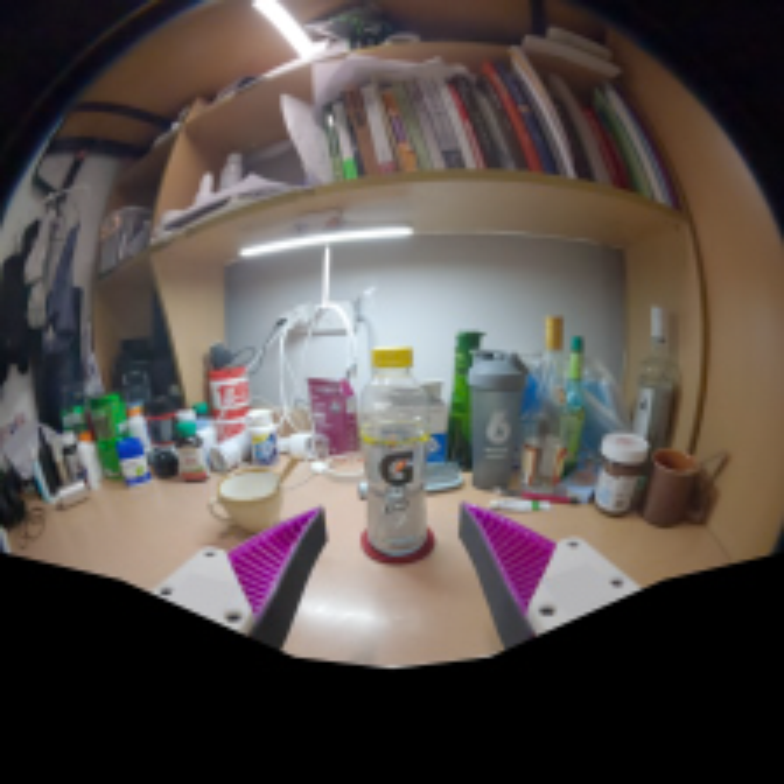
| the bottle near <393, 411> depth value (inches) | 10.4 |
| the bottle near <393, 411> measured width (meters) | 0.058 |
